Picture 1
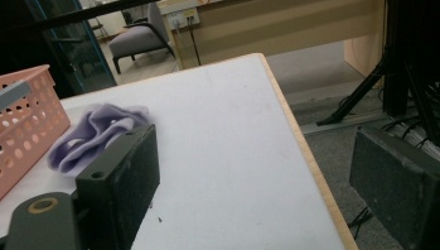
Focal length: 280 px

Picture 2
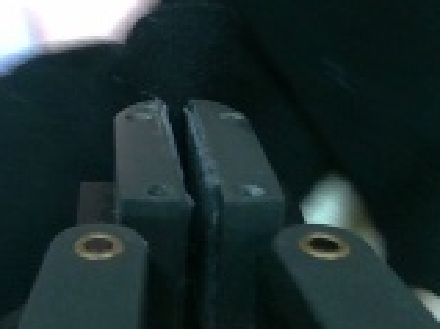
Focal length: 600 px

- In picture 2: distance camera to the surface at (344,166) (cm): 10
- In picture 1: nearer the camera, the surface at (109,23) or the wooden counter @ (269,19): wooden counter @ (269,19)
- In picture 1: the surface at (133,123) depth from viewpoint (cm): 27
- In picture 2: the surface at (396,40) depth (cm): 12
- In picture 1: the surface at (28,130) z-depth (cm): 31
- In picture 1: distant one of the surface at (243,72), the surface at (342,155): surface at (342,155)
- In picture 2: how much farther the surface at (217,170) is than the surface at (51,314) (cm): 3
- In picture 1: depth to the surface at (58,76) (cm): 156
